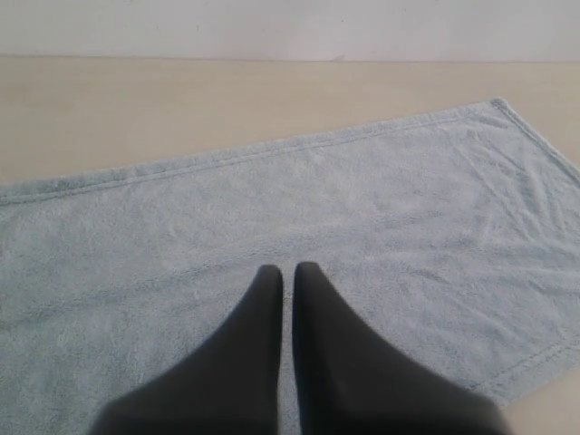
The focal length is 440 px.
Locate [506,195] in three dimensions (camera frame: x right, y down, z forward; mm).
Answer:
(272, -3, 559)

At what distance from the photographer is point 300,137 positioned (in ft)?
1.83

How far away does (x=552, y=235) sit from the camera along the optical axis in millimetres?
527

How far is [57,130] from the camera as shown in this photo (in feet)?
1.60

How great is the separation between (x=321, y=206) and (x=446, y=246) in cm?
14.1

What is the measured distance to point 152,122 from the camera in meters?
0.53

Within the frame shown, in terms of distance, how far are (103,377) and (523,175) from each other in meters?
0.54

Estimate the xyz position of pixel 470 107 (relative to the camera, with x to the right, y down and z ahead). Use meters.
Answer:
(0.279, -0.137, 0.685)

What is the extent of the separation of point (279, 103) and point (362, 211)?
0.20 metres

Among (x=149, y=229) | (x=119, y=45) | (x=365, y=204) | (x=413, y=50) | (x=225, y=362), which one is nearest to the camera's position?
(x=225, y=362)

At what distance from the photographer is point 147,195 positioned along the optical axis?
45.3cm

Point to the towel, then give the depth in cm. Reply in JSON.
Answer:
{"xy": [381, 209], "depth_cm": 50.2}

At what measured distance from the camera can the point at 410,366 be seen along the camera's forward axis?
0.07m

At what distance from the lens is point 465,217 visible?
0.52m

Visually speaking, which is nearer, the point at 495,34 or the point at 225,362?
the point at 225,362

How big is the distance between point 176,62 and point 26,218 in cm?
30.4

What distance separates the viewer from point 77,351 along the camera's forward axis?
342 millimetres

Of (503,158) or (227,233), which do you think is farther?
(503,158)
